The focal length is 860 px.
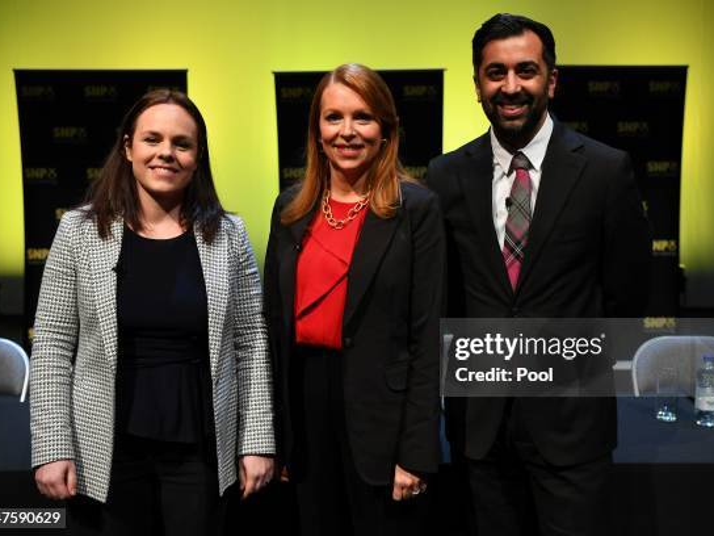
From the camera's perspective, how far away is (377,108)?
1.90 meters

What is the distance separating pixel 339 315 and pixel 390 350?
137mm

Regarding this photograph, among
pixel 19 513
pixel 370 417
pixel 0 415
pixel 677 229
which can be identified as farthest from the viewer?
pixel 677 229

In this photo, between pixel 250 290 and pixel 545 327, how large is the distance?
68 cm

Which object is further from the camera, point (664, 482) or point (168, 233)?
point (664, 482)

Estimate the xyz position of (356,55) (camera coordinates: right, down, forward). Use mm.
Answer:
(-5, -1669, 6751)

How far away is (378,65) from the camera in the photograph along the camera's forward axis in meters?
6.74

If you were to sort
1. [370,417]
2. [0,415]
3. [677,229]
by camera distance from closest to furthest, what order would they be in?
[370,417] → [0,415] → [677,229]

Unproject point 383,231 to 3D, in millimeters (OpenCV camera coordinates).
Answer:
(60, -80, 1895)

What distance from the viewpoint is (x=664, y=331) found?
21.0 ft

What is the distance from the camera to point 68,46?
268 inches

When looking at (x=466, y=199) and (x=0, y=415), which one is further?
(x=0, y=415)

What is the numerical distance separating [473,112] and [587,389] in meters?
5.06

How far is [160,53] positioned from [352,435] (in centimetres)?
552

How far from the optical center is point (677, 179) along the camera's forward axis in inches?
251

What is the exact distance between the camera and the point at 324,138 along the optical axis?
1.93 m

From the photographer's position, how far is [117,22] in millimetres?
6781

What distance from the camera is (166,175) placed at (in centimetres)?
187

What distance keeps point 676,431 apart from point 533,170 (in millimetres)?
1143

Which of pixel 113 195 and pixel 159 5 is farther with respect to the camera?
pixel 159 5

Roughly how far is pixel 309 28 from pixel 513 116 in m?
5.08

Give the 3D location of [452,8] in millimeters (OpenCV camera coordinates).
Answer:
(742, -2021, 6675)

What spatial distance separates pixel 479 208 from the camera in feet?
6.48
